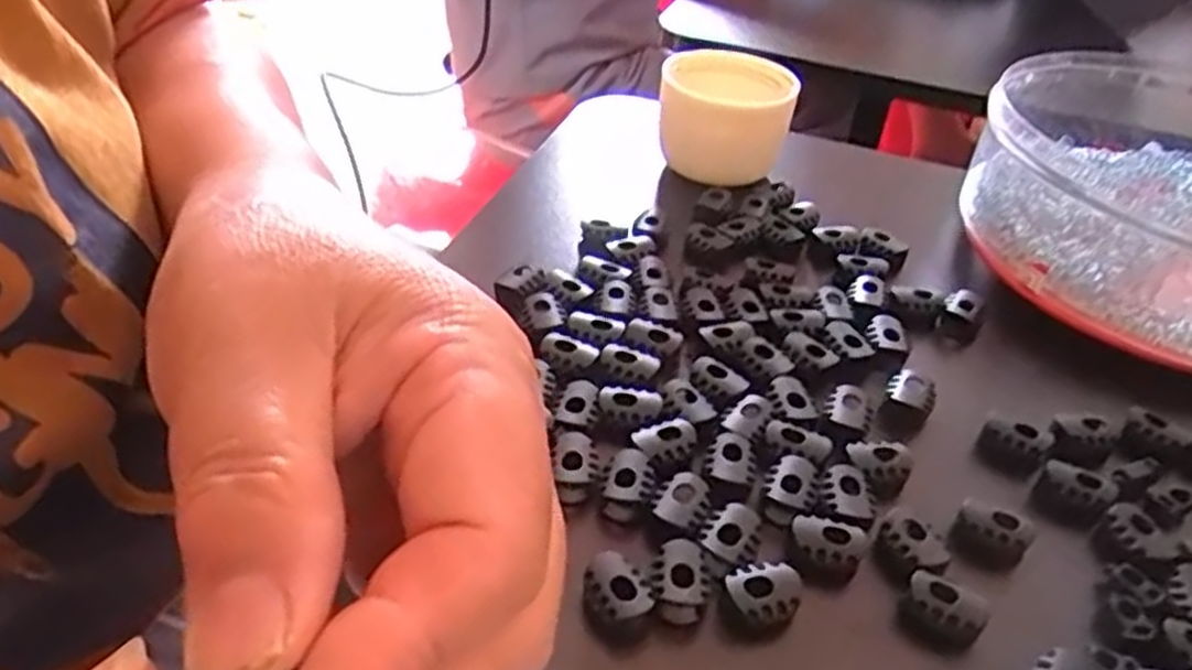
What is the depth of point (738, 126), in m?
0.417
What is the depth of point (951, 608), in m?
0.239
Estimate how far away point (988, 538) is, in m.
0.264
